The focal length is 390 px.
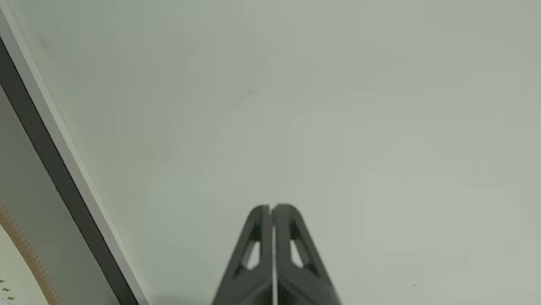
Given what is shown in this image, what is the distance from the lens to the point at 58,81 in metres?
0.600

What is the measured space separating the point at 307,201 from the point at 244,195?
0.106m

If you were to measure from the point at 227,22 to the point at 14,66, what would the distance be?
12.98 inches

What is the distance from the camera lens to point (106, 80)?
59.3 cm

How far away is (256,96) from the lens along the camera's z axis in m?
0.582

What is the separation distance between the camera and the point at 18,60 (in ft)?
1.897

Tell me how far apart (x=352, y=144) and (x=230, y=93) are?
19.8cm

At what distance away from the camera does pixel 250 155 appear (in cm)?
62.6

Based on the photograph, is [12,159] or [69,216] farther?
[69,216]

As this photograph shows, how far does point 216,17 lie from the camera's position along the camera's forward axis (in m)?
0.537

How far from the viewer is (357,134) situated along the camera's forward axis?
1.941ft

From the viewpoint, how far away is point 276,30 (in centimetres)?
53.8

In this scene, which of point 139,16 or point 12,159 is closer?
point 139,16

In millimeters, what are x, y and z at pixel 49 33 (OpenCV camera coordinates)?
(-316, -171, 567)

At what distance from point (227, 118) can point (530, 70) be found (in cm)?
41.8

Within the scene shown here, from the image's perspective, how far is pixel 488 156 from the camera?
585mm

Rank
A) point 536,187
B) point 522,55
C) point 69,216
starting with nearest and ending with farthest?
point 522,55 < point 536,187 < point 69,216

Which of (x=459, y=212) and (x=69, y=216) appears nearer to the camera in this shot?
(x=459, y=212)

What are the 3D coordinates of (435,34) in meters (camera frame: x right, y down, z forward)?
(0.212, -0.151, 0.519)

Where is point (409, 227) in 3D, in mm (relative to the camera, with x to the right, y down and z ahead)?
(235, 127, 657)

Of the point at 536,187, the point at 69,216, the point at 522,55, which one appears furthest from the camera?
the point at 69,216

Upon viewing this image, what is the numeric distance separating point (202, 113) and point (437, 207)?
40.4 cm

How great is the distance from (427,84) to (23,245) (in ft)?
1.774
